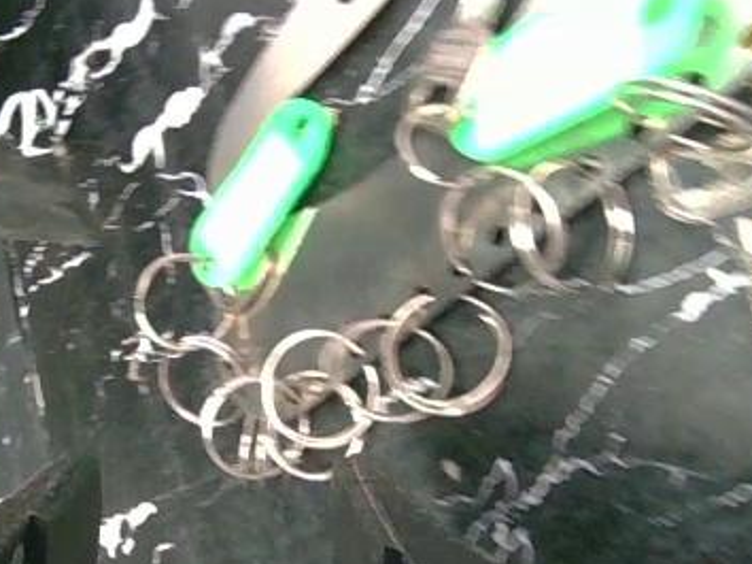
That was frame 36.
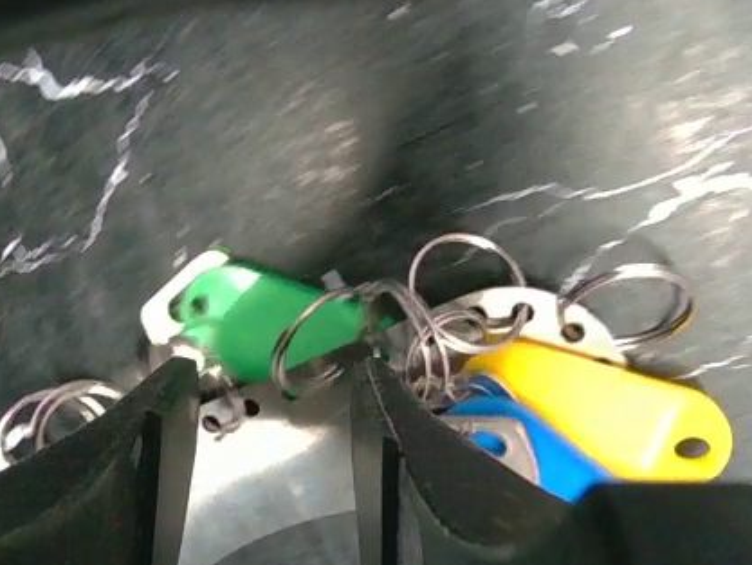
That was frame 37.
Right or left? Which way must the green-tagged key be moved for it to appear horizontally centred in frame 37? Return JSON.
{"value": "right"}
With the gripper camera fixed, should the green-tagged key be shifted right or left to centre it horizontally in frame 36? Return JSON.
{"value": "right"}
